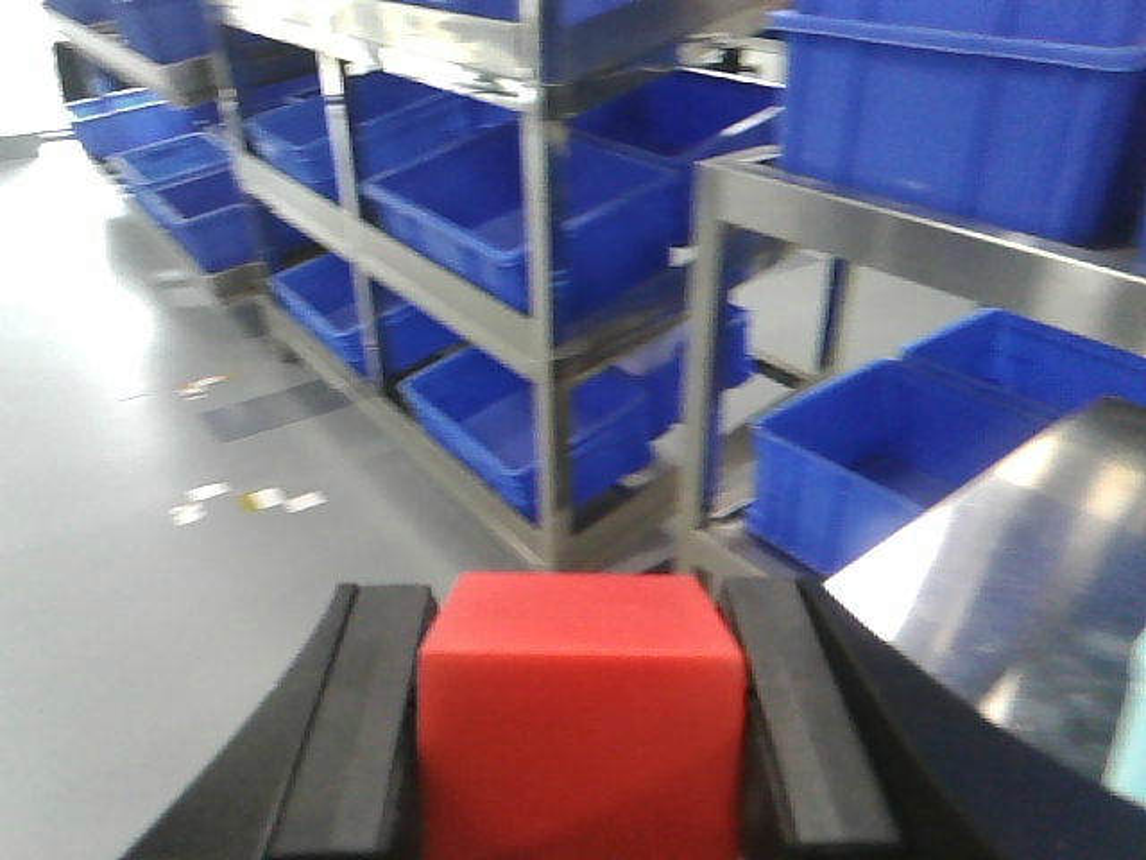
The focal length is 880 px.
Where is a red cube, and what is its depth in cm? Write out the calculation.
Position in the image: (582, 694)
Endpoints: (419, 716), (744, 716)
Apparent span = 744 − 419 = 325 px
Real span ≈ 3.3 cm
Depth = focal length × real span ÷ apparent span = 880 × 3.3 ÷ 325 = 8.9 cm
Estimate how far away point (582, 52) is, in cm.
107.3
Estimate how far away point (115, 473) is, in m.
2.155
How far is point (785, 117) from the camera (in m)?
0.869
